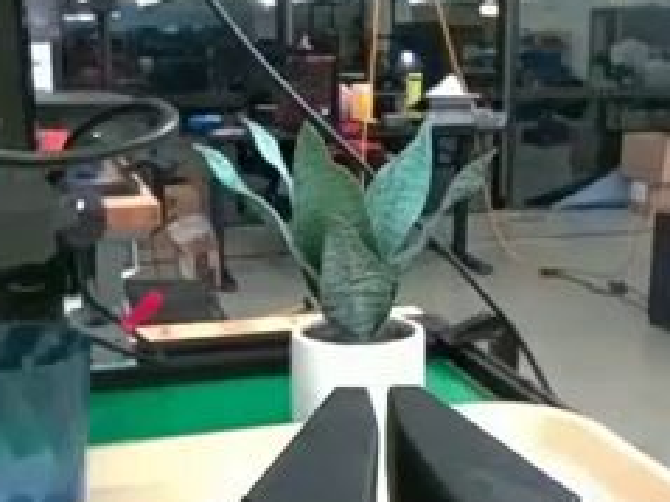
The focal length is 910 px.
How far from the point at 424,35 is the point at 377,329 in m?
4.543

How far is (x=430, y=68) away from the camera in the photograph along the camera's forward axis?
504.8cm

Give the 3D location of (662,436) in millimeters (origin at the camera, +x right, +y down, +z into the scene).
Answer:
(983, 556, 2750)

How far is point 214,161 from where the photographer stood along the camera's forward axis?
0.631 metres

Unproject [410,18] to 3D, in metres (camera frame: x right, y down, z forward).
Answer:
(0.404, -1.249, 4.985)

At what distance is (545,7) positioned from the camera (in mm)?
5295

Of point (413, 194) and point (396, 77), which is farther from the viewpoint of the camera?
point (396, 77)

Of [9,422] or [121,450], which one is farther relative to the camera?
[121,450]

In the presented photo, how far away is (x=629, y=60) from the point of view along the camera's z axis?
5.492 meters

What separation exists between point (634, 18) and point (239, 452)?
5.392 metres

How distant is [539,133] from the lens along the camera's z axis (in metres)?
5.517

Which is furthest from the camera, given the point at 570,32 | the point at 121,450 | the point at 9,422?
the point at 570,32

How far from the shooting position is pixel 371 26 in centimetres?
474.0

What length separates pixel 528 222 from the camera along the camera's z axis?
19.052ft

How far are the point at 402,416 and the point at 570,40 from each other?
5.584 m

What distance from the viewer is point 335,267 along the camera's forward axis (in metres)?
0.624

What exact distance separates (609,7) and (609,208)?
4.083 ft

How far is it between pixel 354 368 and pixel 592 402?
8.440 feet

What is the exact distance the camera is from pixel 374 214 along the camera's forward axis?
610mm

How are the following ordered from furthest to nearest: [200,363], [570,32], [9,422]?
[570,32], [200,363], [9,422]

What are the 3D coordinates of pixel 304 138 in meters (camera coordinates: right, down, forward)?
(-0.020, -0.070, 0.577)

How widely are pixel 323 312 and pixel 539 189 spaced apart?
5.140 meters

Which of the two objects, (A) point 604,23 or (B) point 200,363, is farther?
(A) point 604,23
